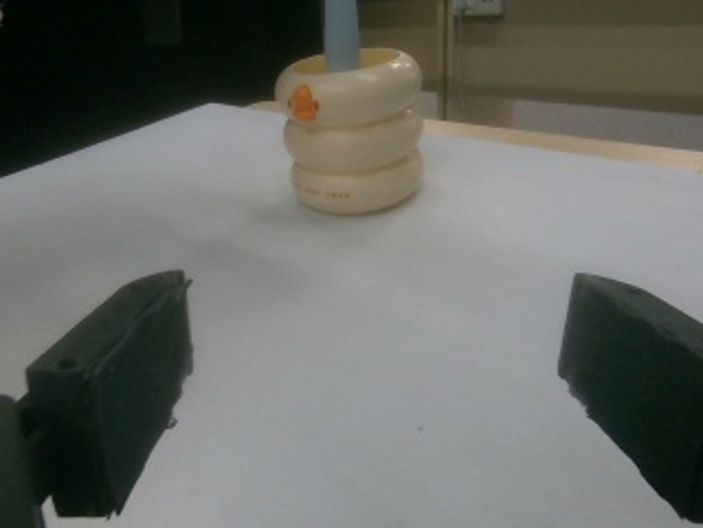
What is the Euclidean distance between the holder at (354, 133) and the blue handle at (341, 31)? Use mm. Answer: 71 mm
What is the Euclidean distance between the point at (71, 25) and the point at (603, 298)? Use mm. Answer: 779 mm
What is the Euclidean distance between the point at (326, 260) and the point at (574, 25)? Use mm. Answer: 1505 mm
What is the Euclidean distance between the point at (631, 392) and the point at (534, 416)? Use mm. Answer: 124 mm
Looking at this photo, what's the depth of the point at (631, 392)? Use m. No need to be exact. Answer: 0.08 m
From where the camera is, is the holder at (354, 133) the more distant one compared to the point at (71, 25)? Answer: nope
